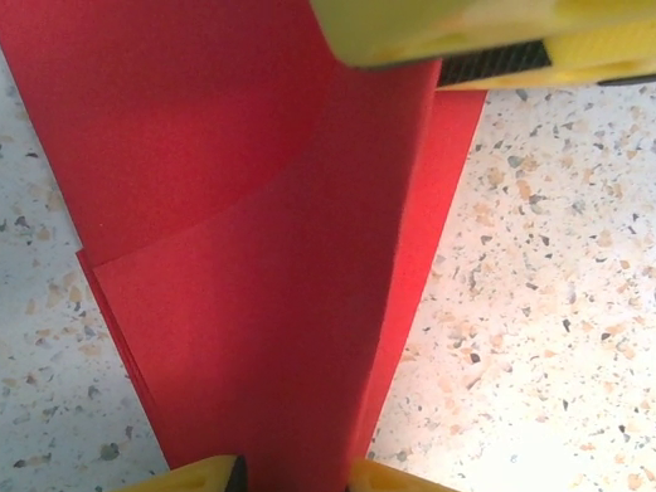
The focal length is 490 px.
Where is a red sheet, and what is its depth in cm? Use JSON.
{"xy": [257, 220], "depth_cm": 10.0}
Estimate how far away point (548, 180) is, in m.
0.11
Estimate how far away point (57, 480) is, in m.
0.10
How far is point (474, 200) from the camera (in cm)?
10.7
